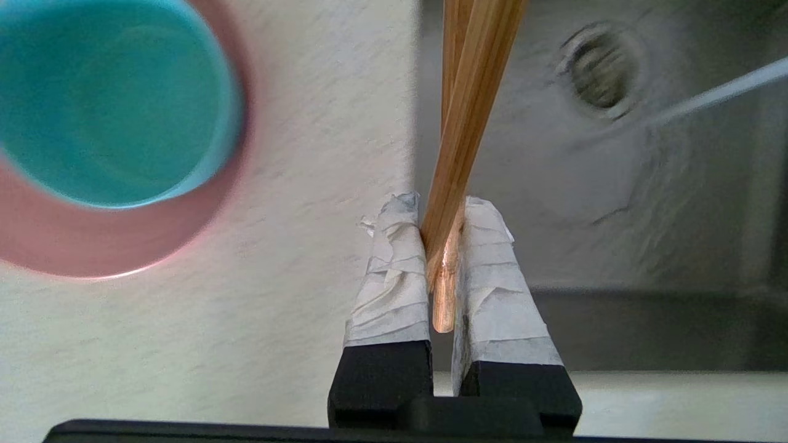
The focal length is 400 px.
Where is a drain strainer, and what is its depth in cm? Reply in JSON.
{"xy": [603, 60], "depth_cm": 52.6}
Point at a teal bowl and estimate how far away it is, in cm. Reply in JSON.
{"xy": [121, 100], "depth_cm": 23.9}
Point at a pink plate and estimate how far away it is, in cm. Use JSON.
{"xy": [66, 240], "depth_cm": 23.8}
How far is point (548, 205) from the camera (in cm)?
52.3
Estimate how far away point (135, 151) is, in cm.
24.2
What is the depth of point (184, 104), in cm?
24.1
